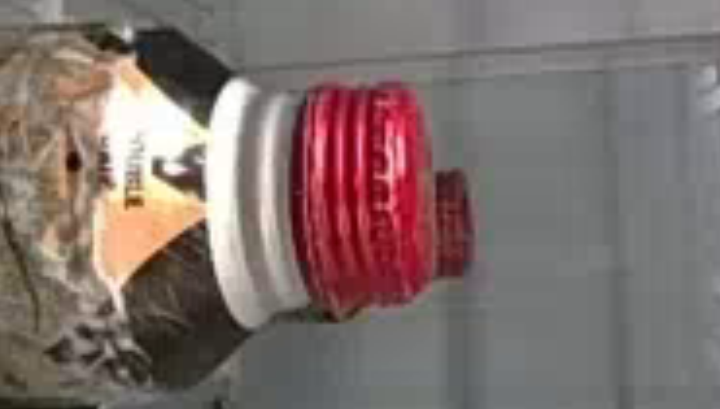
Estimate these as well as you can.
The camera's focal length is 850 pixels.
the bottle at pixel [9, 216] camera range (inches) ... 4.8
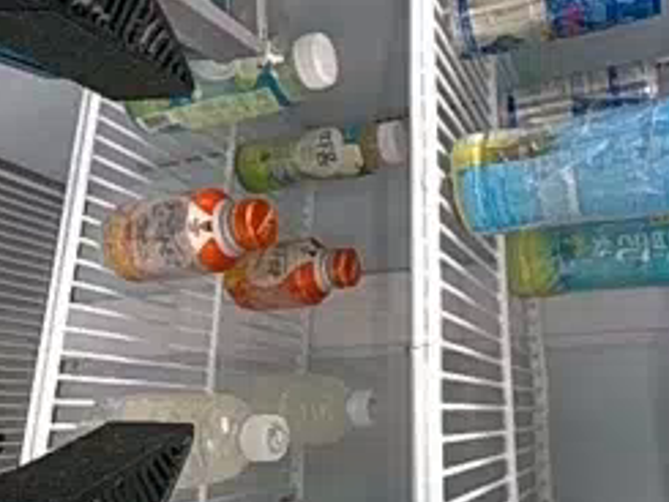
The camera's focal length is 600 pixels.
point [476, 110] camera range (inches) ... 18.7
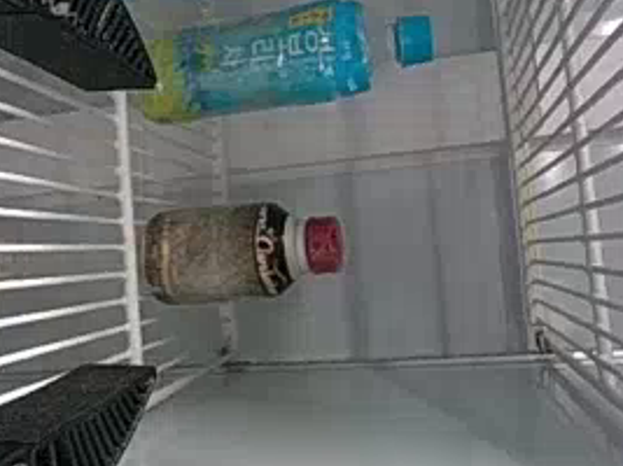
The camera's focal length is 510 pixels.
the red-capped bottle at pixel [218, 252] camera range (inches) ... 12.9
